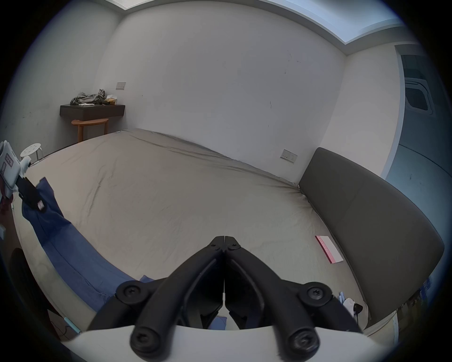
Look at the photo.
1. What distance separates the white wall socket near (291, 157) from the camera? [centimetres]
It's about 130.7 centimeters away.
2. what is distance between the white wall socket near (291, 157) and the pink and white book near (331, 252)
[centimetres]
It's about 102.5 centimeters.
